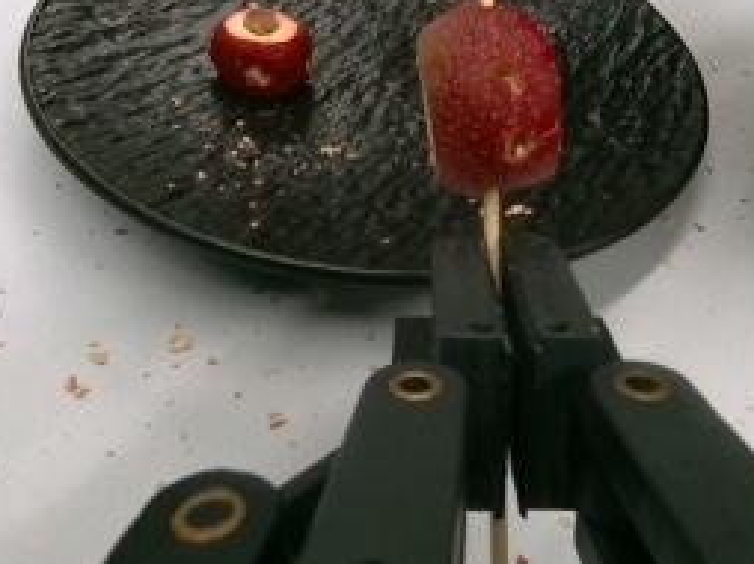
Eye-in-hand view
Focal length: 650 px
The span of the fruit at (x=259, y=40) from edge to edge is 2.9 centimeters.
